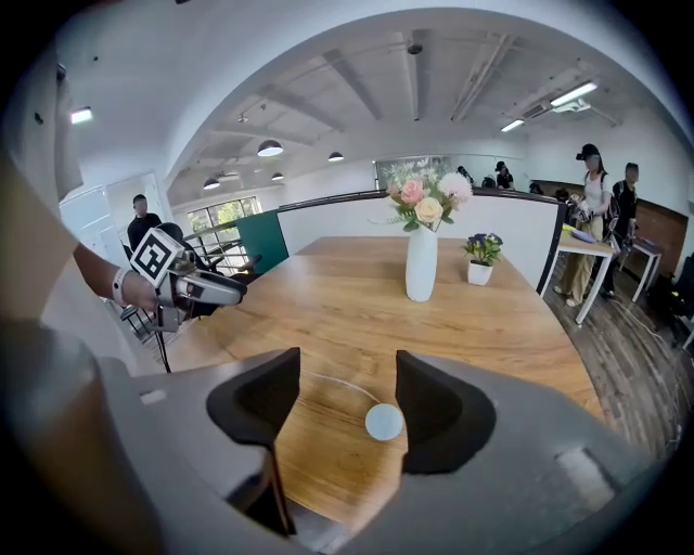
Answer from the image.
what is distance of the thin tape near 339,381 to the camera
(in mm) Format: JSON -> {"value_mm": 246}
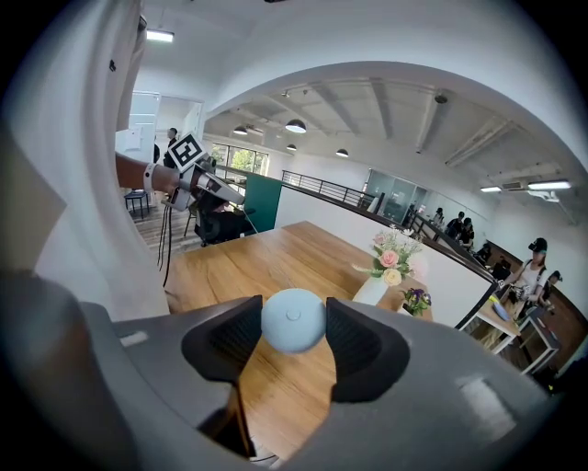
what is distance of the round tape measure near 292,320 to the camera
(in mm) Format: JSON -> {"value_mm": 89}
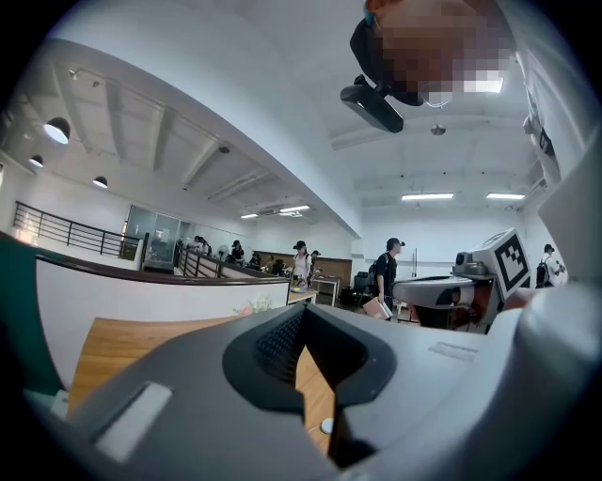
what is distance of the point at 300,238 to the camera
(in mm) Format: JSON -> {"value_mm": 5552}
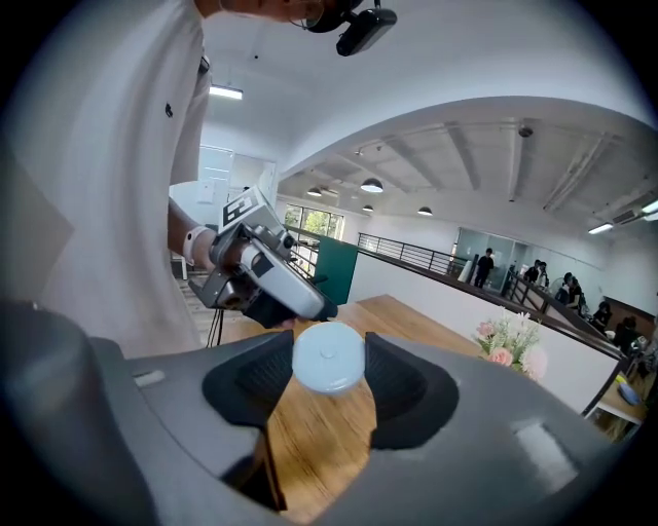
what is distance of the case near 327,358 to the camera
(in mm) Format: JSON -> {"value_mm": 88}
